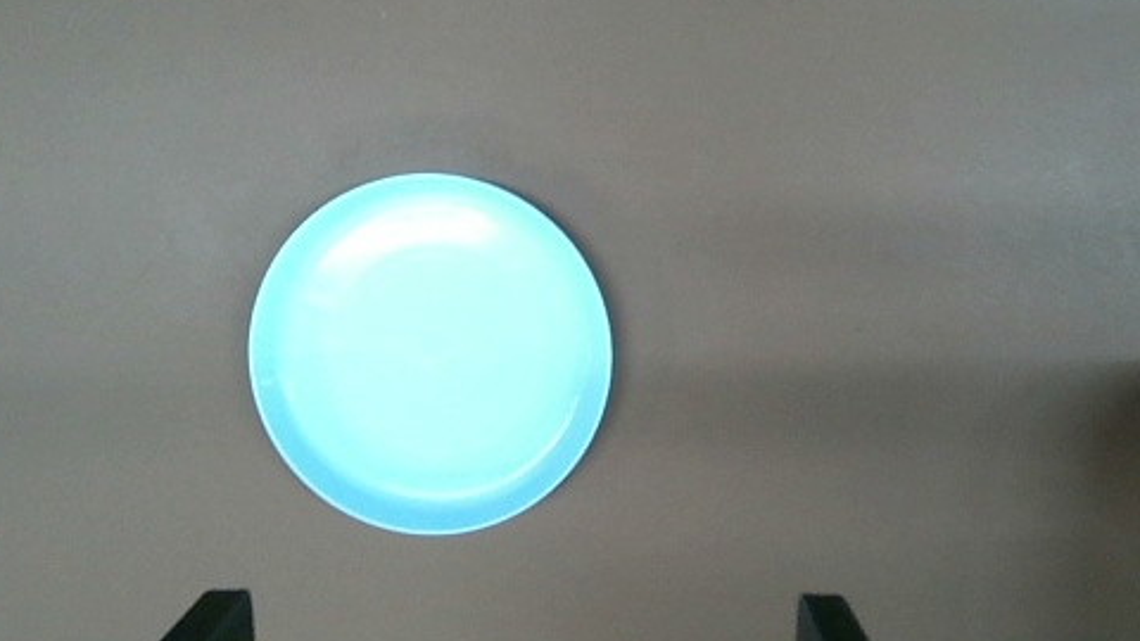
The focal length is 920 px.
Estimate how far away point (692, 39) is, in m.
0.47
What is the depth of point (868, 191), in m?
0.47
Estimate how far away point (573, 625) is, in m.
0.50
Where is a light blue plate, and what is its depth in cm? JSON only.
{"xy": [428, 340], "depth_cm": 47.6}
